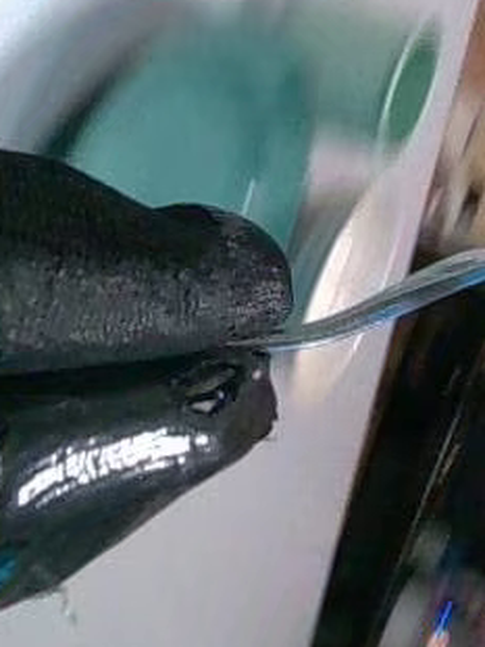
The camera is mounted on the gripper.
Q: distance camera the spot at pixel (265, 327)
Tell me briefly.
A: Roughly 9.0 centimetres from the viewpoint.
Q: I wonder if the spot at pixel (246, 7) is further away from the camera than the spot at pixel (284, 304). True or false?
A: True.
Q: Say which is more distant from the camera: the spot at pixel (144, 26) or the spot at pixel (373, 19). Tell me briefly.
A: Probably the spot at pixel (373, 19).
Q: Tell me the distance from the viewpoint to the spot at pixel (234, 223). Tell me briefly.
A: Estimated at 8.7 centimetres.
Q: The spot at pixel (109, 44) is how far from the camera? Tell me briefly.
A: About 33.1 centimetres from the camera.
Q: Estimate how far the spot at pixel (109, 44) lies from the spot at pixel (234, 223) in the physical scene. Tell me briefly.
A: Best guess: 26.8 centimetres.
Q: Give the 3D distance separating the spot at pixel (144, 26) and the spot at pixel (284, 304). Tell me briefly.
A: Estimated: 28.3 centimetres.
